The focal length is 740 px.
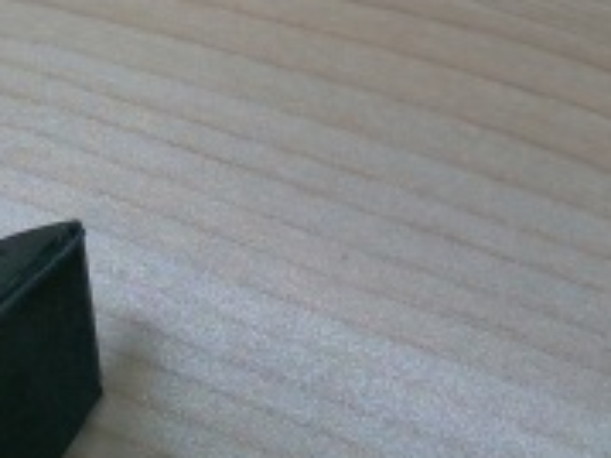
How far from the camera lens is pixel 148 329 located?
0.342 ft

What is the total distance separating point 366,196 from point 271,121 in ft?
0.065

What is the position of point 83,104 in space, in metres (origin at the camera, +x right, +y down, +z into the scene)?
(-0.035, -0.020, 0.120)

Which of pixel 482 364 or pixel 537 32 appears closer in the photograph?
pixel 482 364

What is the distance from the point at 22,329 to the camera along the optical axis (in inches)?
2.86

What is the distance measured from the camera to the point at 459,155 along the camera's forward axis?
0.111 meters

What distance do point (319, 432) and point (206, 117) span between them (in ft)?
0.168

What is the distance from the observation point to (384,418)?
3.79 inches

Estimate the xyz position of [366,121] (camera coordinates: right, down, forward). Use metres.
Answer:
(0.010, -0.017, 0.115)

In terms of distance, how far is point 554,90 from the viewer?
0.114 metres

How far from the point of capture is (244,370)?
0.330 ft

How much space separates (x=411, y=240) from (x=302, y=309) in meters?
0.018

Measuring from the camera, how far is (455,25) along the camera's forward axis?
0.396ft

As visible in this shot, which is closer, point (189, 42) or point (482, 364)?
point (482, 364)

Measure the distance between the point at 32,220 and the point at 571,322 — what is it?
3.11 inches

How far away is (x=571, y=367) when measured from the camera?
9.7cm

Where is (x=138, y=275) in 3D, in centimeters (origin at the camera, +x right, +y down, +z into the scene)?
(-2.3, 0.6, 10.8)

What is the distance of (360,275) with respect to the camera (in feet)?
0.343

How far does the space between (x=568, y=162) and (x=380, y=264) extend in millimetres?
33

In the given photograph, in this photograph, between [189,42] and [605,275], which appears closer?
[605,275]
